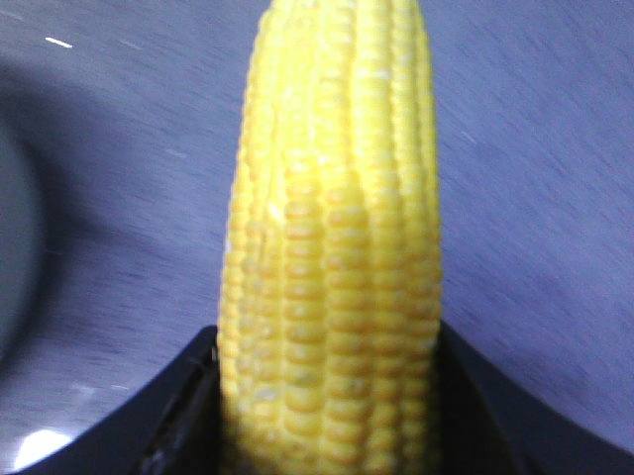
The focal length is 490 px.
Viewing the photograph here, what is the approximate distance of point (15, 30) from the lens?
1.211ft

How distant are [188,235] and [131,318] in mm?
62

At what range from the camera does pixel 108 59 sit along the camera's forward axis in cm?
36.4

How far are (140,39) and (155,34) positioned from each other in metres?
0.012

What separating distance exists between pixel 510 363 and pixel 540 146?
0.503 feet

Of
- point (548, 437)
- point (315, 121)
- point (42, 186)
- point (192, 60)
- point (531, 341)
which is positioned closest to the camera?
point (548, 437)

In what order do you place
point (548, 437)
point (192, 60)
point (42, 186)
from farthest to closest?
point (192, 60) → point (42, 186) → point (548, 437)

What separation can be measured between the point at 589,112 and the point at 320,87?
33.8cm

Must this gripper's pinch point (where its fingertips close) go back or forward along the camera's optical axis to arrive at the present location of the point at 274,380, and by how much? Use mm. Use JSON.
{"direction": "back", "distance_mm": 37}

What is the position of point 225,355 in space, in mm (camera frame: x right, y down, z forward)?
(-16, 24, 90)

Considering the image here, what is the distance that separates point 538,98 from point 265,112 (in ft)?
1.071

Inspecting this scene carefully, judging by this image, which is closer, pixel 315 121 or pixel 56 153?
pixel 315 121

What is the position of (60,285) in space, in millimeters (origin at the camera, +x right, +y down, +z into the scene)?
(-159, 38, 309)

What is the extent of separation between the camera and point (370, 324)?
0.080 metres

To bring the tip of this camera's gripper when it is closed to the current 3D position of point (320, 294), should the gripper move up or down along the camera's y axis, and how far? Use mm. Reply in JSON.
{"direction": "up", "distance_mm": 21}

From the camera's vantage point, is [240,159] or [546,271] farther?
[546,271]

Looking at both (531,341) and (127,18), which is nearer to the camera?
(531,341)

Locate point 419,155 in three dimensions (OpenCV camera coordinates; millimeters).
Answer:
(20, -13, 91)

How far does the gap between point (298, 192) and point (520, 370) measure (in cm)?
26.6

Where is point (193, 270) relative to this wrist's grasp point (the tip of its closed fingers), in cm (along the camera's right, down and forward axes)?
(-8.0, -0.3, 19.8)

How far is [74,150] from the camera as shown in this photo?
339mm

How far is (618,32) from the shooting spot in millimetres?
381

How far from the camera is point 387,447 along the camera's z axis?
0.078 metres

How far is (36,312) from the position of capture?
0.998ft

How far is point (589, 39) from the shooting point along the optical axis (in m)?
0.378

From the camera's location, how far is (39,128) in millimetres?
344

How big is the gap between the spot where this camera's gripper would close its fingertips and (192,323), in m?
0.205
